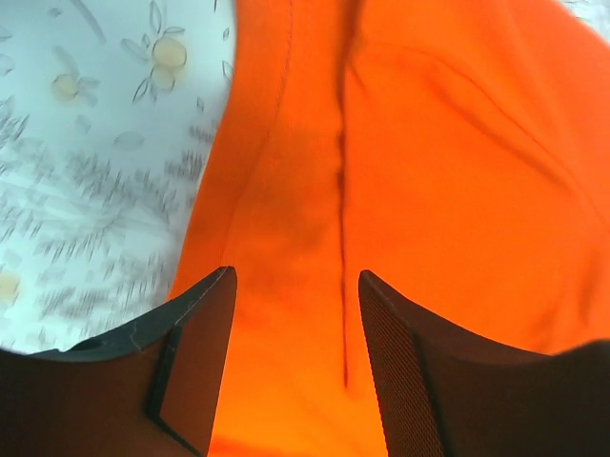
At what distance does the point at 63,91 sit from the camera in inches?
5.80

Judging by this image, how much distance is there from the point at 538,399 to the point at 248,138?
0.145 meters

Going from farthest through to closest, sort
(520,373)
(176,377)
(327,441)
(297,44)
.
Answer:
(327,441)
(297,44)
(176,377)
(520,373)

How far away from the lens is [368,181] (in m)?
0.179

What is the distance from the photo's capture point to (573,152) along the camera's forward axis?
185 millimetres

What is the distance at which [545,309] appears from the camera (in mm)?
219

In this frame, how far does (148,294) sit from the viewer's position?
0.617 feet

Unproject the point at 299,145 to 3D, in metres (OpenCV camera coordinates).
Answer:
(0.001, -0.039, 0.168)

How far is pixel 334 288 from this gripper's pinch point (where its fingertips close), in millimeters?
59

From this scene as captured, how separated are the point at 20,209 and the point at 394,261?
179 millimetres

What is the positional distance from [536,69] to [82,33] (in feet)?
0.628

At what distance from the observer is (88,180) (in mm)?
162

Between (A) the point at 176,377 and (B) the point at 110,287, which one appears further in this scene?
(B) the point at 110,287

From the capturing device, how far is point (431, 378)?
67 millimetres

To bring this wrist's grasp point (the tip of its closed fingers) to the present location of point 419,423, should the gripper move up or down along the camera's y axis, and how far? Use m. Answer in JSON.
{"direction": "down", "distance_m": 0.020}

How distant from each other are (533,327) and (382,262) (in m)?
0.110

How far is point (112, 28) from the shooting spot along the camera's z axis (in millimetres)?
141

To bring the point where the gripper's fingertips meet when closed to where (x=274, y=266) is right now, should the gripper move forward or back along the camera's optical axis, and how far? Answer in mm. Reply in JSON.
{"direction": "forward", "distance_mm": 44}

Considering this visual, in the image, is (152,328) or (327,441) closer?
(152,328)

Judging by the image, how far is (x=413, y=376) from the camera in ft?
0.253

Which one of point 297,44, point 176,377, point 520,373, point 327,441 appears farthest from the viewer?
point 327,441

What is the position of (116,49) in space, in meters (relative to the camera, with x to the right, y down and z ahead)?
(-0.070, -0.071, 0.144)

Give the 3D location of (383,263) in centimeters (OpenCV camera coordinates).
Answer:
(4.6, 1.7, 19.9)

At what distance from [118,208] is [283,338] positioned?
0.110 metres

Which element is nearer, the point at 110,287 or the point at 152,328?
the point at 152,328

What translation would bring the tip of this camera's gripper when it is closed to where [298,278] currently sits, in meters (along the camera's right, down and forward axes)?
(0.002, 0.007, 0.048)
